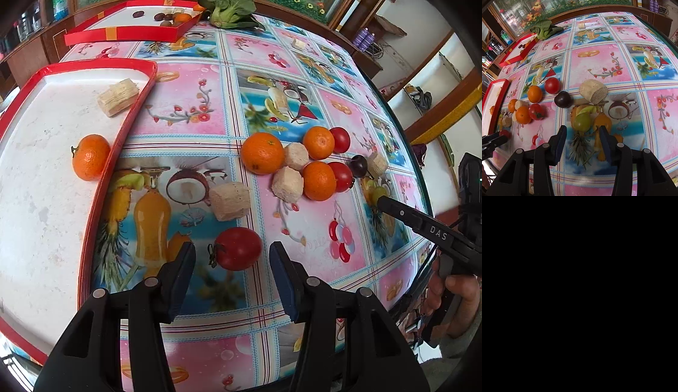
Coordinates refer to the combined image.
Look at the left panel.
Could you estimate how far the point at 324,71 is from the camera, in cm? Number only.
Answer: 30.0
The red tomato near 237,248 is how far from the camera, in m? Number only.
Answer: 0.111
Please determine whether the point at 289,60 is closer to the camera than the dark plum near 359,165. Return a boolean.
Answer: False
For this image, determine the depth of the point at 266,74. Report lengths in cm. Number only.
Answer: 22.4
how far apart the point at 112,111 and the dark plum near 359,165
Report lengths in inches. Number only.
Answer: 10.7
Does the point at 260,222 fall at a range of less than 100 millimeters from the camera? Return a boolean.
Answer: False
